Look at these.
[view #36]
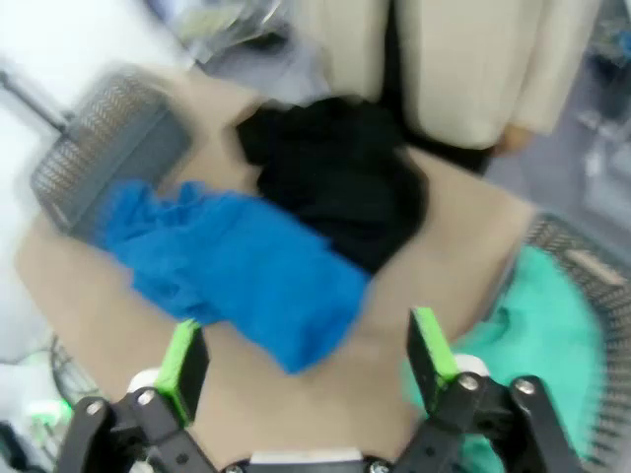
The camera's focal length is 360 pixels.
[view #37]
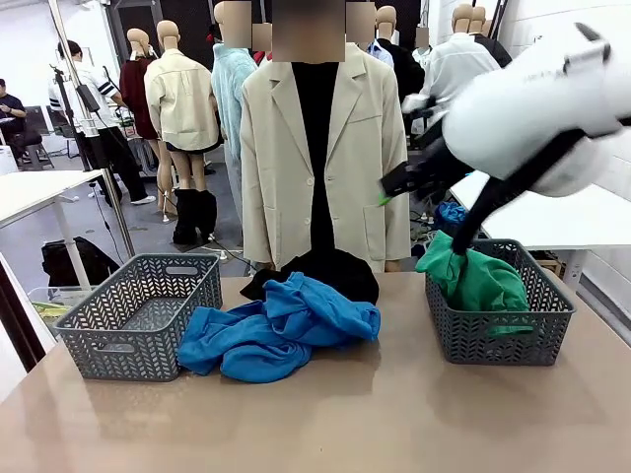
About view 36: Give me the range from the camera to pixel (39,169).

52.2 centimetres

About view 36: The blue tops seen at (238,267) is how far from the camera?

42.9 centimetres

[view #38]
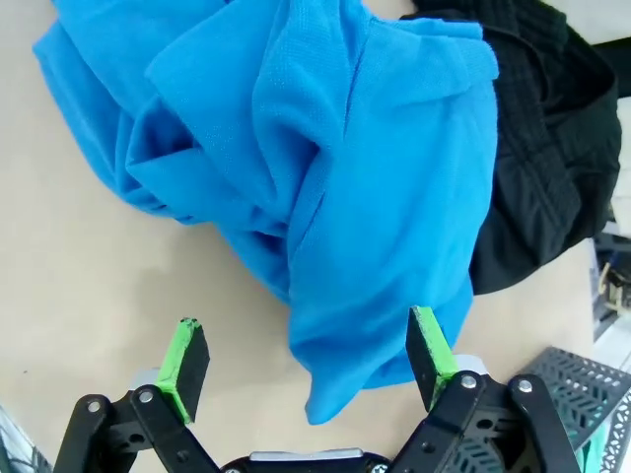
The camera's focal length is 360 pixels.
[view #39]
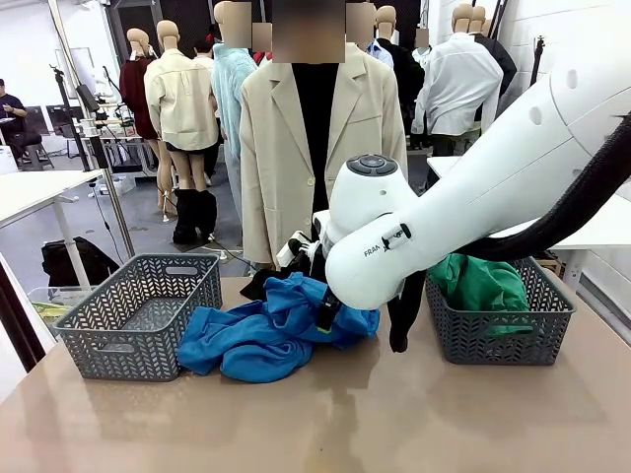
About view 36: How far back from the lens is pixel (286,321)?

39.4 centimetres

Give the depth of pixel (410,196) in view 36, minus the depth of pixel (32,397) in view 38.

24.1 centimetres

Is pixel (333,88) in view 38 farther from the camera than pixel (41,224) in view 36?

no

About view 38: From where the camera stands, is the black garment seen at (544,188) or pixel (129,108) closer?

pixel (129,108)

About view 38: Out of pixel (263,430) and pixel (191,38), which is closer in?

pixel (191,38)

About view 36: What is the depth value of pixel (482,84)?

50.0 centimetres

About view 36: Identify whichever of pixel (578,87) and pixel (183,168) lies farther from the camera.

pixel (578,87)

